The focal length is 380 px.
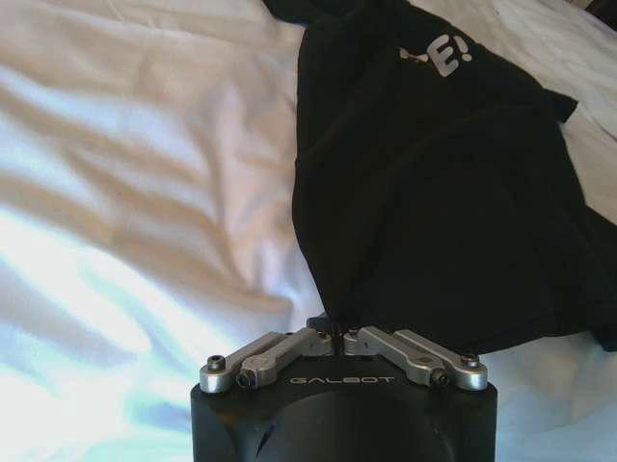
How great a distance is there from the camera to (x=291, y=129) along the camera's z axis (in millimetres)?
280

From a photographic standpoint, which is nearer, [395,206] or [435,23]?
[395,206]

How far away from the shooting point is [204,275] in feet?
0.664

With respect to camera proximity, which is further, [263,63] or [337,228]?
[263,63]

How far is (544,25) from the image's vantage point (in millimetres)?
933

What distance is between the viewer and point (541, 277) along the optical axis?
0.299 m

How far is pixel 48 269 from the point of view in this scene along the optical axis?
177 mm

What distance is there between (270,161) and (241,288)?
0.300ft

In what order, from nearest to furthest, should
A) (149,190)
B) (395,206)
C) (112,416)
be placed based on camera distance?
1. (112,416)
2. (149,190)
3. (395,206)

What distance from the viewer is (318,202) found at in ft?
0.845

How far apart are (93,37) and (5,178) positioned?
0.452 ft

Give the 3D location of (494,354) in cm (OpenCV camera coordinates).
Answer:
(12.9, 8.4, 26.6)

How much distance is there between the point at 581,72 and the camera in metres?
0.819

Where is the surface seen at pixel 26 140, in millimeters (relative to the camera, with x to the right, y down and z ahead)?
(-150, -50, 198)

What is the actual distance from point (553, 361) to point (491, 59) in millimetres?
442

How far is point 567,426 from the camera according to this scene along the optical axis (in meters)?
0.312

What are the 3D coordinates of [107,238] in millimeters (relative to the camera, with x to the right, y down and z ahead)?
(-103, 2, 191)

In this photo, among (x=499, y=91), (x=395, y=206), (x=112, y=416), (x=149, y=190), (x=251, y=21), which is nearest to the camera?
(x=112, y=416)

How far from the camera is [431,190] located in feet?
1.033

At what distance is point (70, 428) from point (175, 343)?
5.8 cm

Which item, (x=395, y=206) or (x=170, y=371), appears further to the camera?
(x=395, y=206)

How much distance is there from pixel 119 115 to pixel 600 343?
0.401 metres

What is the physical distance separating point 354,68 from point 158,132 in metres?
0.222
